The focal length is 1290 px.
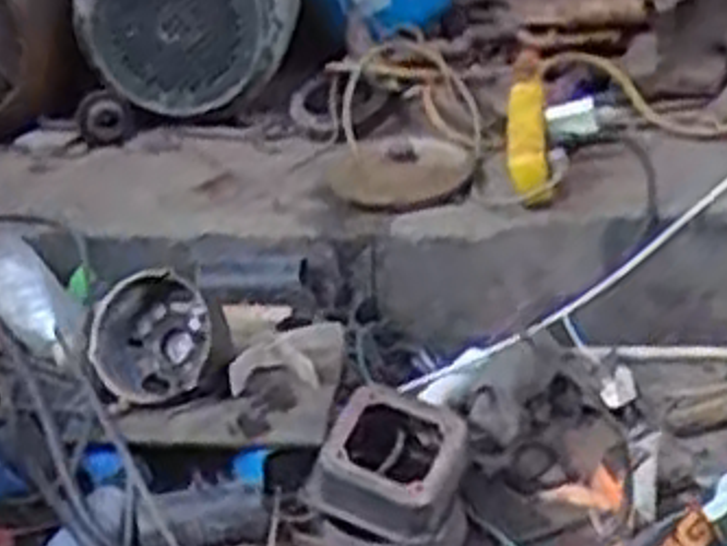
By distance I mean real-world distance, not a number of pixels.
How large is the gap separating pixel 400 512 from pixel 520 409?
22.3cm

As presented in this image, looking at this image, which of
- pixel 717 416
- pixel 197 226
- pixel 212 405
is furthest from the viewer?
pixel 197 226

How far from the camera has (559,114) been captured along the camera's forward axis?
1.380 metres

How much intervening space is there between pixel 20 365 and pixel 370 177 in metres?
0.409

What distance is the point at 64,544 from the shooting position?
40.61 inches

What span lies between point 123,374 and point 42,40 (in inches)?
21.02

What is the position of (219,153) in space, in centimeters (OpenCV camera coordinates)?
(-16.7, -13.8, 148.9)

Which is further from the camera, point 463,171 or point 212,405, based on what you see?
point 463,171

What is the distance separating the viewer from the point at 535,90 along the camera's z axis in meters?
1.439

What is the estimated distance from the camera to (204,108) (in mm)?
1527

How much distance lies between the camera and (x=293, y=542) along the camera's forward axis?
1.089 m

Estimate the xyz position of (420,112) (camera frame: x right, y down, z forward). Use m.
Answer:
(0.062, -0.183, 1.519)

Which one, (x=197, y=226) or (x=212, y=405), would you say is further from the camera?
(x=197, y=226)

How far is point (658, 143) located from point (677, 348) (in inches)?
8.66

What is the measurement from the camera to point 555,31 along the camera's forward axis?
1.625m

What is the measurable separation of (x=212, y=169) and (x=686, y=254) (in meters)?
0.516

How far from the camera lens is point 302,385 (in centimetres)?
117.7

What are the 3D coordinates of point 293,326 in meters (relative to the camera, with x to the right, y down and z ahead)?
(-0.068, 0.052, 1.250)

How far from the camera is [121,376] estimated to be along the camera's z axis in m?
1.177

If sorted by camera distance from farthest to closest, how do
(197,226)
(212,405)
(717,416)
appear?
1. (197,226)
2. (717,416)
3. (212,405)

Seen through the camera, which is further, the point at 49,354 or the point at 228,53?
the point at 228,53

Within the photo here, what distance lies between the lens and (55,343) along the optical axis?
125.3 cm

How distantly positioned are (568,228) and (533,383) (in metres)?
0.165
